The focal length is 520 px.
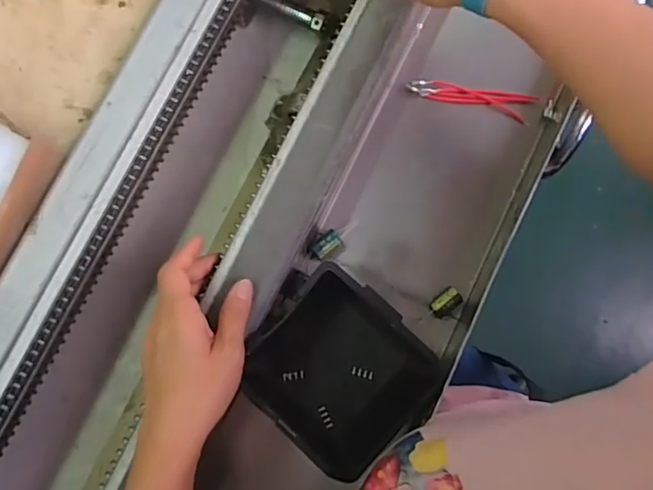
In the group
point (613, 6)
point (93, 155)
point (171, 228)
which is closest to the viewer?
point (613, 6)

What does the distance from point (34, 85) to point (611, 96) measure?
18.04 inches

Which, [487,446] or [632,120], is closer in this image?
[487,446]

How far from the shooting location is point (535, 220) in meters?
0.606

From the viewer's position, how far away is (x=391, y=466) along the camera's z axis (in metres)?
0.317

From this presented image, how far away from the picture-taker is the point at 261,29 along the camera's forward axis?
1.867ft

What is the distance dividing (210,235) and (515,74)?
0.335 m

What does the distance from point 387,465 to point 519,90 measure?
0.359 meters

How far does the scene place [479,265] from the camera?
0.468m

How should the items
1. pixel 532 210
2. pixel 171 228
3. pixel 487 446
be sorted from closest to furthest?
pixel 487 446 → pixel 171 228 → pixel 532 210

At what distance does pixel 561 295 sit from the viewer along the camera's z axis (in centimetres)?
59.9

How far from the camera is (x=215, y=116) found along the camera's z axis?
548 mm

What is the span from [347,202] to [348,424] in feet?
0.646

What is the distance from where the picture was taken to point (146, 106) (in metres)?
0.441

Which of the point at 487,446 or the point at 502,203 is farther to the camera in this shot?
the point at 502,203

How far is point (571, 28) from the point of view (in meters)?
0.335

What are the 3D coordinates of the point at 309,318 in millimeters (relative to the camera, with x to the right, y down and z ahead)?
(-15, 65, 461)

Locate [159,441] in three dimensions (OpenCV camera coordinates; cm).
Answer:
(-11.0, 12.9, 34.2)

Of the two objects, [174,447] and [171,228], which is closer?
[174,447]

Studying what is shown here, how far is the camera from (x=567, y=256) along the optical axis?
0.591 metres

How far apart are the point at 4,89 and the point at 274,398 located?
35.7 cm

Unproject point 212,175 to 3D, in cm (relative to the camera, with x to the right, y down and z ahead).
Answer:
(-12.2, -7.4, 55.6)

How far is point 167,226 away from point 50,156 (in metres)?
0.135
